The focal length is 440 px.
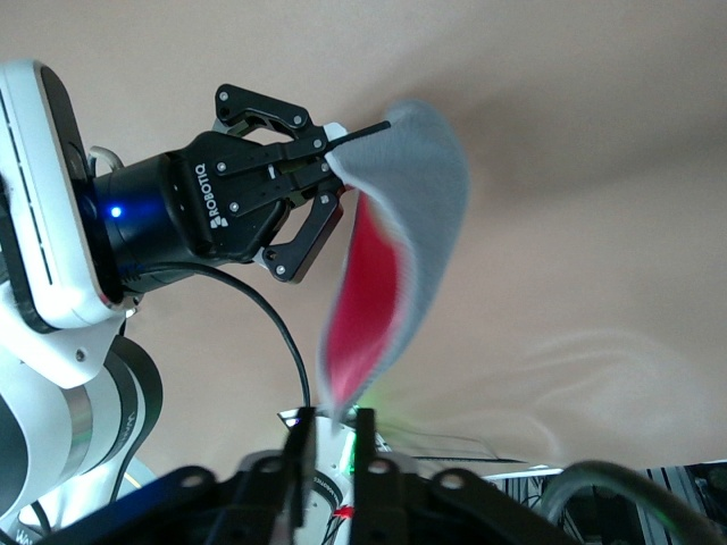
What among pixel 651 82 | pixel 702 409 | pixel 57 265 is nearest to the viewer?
pixel 57 265

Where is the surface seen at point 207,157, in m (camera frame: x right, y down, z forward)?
(-0.098, -0.072, 0.270)

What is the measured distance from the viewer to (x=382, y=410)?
33.11 inches

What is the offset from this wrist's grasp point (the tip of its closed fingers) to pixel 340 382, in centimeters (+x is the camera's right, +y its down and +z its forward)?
(-0.1, -0.9, 4.2)

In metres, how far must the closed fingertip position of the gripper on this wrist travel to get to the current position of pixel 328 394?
0.05

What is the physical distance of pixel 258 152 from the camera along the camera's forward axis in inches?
10.61

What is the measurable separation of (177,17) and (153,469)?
119.8cm

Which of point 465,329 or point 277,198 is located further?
point 465,329

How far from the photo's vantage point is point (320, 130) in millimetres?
273

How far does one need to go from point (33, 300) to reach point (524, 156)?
49.3 centimetres

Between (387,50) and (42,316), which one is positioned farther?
(387,50)

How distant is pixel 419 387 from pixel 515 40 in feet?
1.82

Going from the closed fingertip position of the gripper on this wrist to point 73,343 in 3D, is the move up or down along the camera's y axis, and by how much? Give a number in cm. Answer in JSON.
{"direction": "up", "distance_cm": 2.2}

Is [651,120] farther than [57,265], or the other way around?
[651,120]

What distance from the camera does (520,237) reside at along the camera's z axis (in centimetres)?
58.0

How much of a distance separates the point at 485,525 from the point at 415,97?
1.652 feet

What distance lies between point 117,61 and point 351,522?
703mm

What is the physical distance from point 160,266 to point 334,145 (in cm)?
12.6

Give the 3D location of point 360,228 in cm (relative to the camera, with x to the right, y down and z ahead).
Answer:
(-0.3, -2.6, 25.1)

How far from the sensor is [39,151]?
226 millimetres

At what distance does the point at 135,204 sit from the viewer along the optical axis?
0.827 ft

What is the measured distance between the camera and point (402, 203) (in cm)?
23.6

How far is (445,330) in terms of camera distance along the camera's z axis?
69.6 centimetres

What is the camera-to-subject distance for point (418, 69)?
504 mm

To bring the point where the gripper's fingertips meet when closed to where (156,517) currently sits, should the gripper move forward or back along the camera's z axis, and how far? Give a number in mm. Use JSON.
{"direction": "back", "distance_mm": 67}

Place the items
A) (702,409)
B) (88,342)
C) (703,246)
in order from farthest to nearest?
1. (702,409)
2. (703,246)
3. (88,342)

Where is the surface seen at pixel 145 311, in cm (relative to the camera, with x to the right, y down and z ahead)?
(-44.1, 7.5, 87.6)
